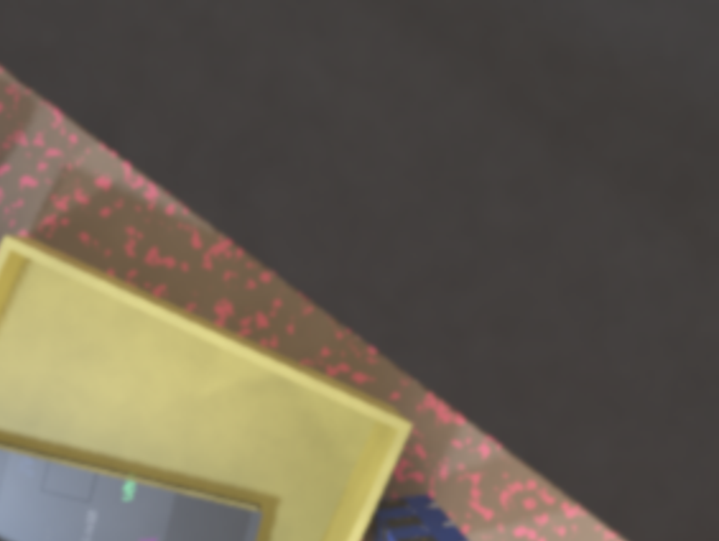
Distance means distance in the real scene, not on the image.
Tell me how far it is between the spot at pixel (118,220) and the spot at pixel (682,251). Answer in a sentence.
Going straight from the spot at pixel (118,220) to the spot at pixel (682,251) covers 1062 mm.
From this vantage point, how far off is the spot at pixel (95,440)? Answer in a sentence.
Relative to the camera, the spot at pixel (95,440) sits at a depth of 1186 mm.
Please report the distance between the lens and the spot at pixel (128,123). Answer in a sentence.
Relative to the camera, the spot at pixel (128,123) sits at a depth of 2004 mm.
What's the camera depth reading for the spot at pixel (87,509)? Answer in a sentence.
In camera coordinates, the spot at pixel (87,509) has a depth of 1152 mm.
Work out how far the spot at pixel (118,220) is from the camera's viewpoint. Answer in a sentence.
The range from the camera to the spot at pixel (118,220) is 1187 mm.
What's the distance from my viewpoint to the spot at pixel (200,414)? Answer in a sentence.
The range from the camera to the spot at pixel (200,414) is 1193 mm.
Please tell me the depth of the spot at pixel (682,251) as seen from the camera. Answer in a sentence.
The depth at the spot at pixel (682,251) is 2072 mm.
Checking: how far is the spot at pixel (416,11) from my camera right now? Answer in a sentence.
The spot at pixel (416,11) lies at roughly 2036 mm from the camera.
